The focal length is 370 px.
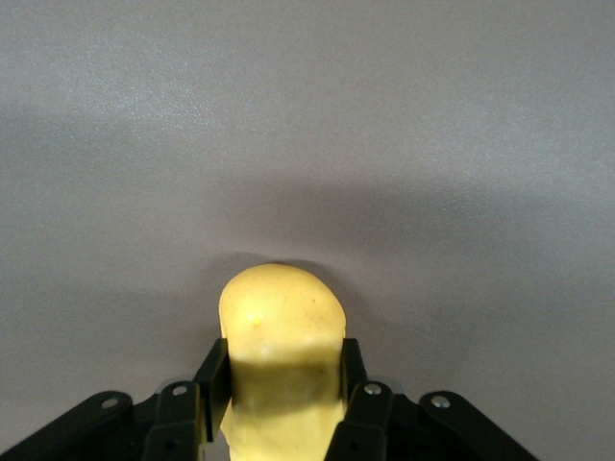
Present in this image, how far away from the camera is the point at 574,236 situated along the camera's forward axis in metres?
0.179

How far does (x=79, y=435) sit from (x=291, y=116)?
13.6 centimetres

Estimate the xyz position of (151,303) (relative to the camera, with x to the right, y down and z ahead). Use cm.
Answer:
(-7.8, 3.4, 18.2)

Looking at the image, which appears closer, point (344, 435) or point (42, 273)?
point (344, 435)

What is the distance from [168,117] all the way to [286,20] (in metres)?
0.066

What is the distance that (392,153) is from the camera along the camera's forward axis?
16.9 cm

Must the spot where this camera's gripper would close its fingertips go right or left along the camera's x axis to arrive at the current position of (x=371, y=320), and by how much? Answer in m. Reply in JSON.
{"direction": "right", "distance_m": 0.041}

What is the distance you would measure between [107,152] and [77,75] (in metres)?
0.034

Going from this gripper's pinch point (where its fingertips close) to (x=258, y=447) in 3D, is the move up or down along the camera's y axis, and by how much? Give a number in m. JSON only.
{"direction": "down", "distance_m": 0.020}

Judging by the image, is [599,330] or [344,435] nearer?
[344,435]

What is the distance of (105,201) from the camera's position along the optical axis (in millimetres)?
171

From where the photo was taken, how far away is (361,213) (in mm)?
175

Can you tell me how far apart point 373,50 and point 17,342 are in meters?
0.220

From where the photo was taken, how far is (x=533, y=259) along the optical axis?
0.181 meters

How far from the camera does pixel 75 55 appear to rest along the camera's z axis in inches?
6.22

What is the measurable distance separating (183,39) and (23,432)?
0.703 feet

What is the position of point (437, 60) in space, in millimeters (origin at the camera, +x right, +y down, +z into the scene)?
(56, -76, 162)

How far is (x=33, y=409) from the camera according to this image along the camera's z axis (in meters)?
0.192

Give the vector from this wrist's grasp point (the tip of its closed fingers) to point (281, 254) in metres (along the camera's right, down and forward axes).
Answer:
(-0.004, -0.053, 0.014)

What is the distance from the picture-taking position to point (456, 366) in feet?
0.631

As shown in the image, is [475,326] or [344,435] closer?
[344,435]

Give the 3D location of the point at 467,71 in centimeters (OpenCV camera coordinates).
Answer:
(6.9, -7.2, 16.3)

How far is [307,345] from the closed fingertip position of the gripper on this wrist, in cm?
3.2

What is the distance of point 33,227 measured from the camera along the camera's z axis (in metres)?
0.173

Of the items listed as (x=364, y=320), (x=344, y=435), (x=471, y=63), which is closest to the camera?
(x=344, y=435)

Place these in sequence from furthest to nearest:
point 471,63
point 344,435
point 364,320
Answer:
point 364,320 → point 471,63 → point 344,435

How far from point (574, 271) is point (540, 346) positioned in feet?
0.138
